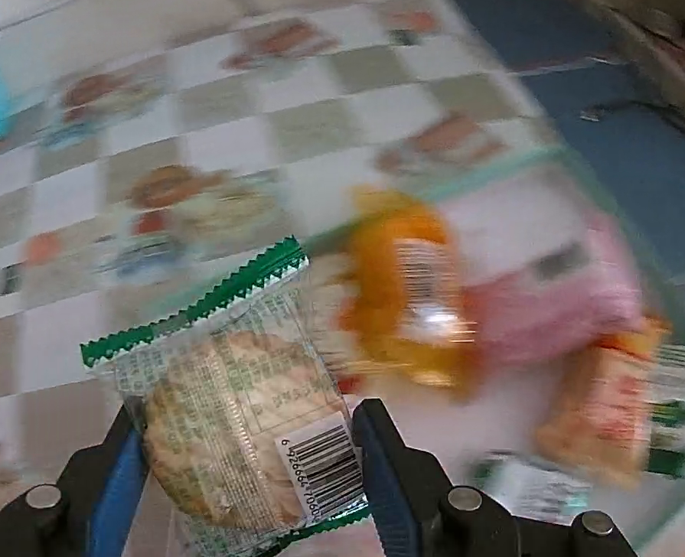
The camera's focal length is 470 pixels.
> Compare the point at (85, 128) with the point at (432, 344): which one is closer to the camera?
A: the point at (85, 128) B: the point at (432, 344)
B
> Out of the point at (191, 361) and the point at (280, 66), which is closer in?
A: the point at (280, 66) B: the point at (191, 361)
B
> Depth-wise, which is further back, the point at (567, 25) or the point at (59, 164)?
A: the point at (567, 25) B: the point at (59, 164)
A
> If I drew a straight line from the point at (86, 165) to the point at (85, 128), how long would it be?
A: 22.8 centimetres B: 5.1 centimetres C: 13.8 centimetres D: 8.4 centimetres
B
